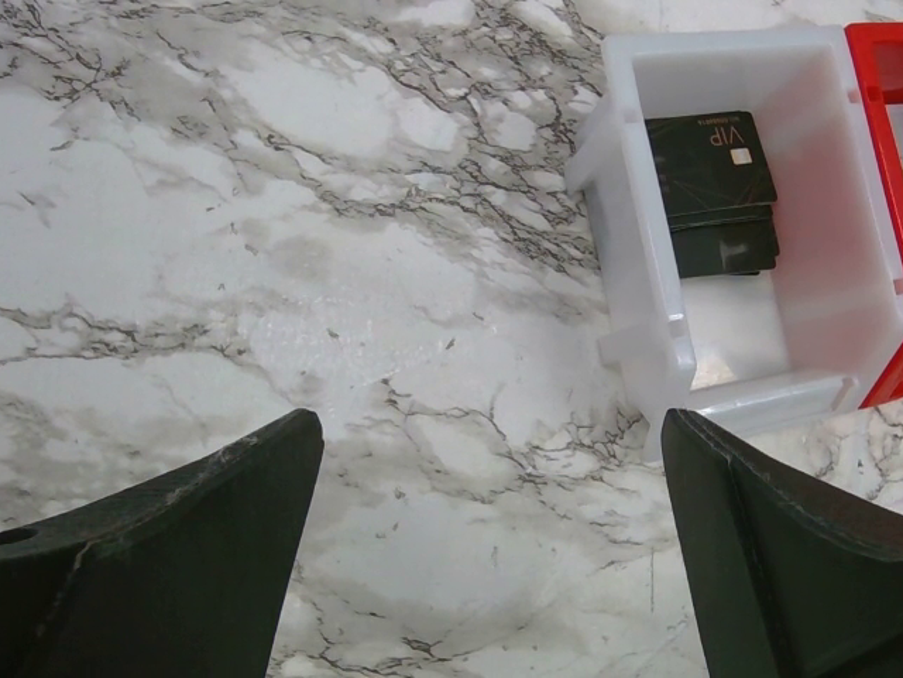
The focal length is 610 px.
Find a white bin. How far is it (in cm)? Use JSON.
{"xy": [761, 349], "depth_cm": 33.5}
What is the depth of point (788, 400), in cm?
29.0
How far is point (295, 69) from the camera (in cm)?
29.7
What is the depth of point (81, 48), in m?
0.276
